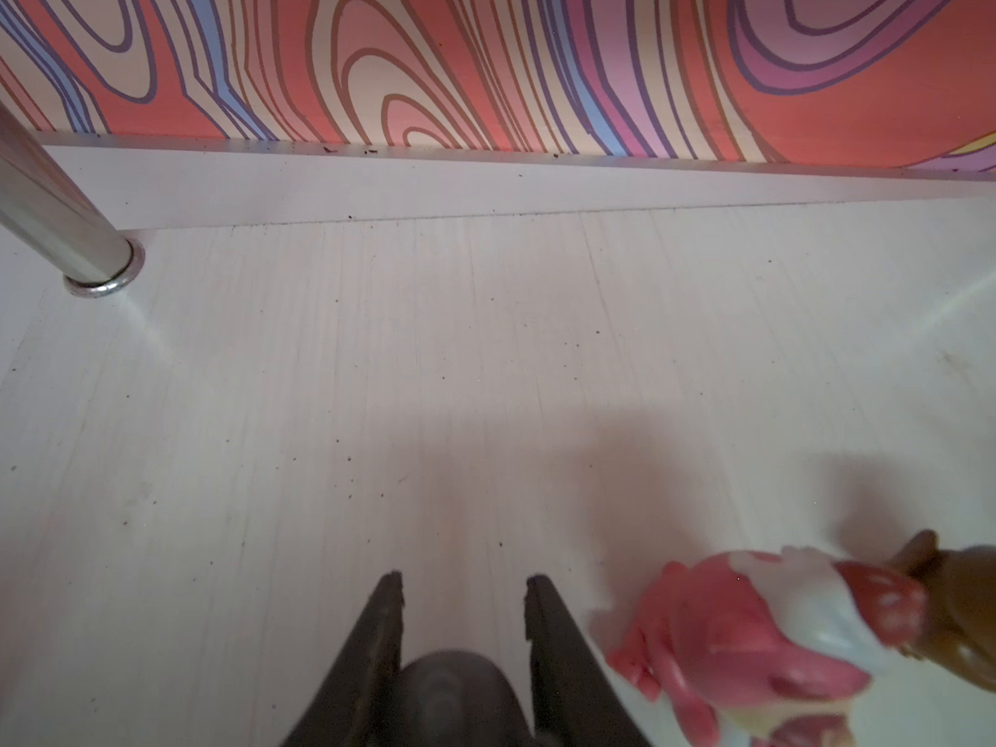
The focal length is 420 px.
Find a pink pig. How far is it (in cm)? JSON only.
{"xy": [763, 638], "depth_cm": 7.9}
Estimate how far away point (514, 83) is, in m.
0.32
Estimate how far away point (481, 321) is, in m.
0.17
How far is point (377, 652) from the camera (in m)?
0.07
